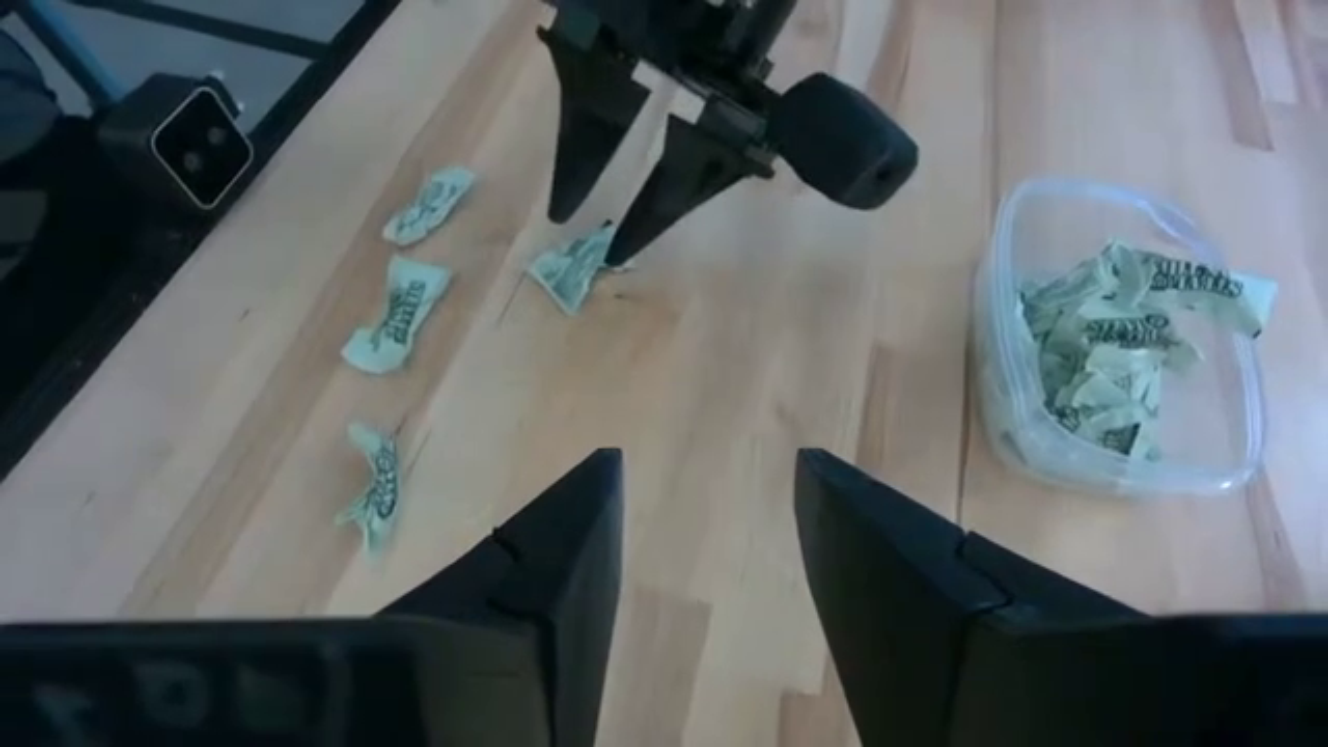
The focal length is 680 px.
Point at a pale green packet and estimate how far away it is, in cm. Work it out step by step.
Position in the image: (380, 345)
Opposite edges: (365, 372), (424, 265)
Size in the image = sqrt((424 - 365)**2 + (372 - 265)**2) = 122 px
Actual size ~ 5.6 cm
Distance = focal length * actual size / size in the image = 680 * 5.6 / 122 = 31.2 cm
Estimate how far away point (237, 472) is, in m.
0.26
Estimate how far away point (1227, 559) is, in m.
0.27
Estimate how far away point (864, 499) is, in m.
0.08
